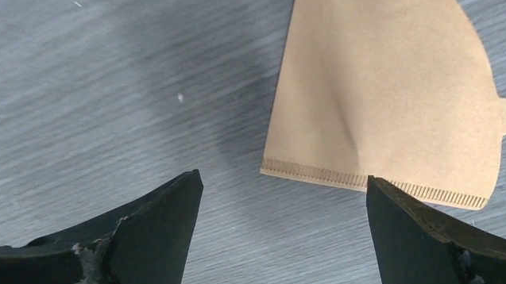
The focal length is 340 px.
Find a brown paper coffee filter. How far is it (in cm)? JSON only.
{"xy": [391, 112], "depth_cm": 15.9}
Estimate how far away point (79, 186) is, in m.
0.180
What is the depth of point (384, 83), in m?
0.155
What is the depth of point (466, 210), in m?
0.174
